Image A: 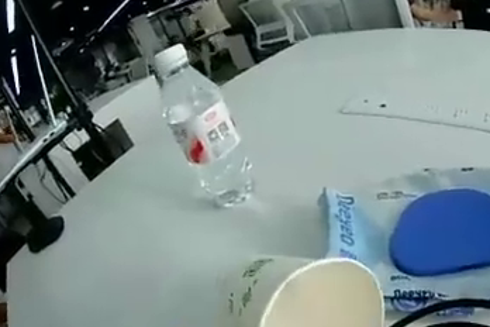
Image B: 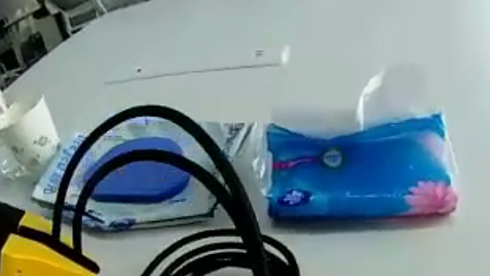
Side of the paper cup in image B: left.
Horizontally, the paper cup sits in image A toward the right.
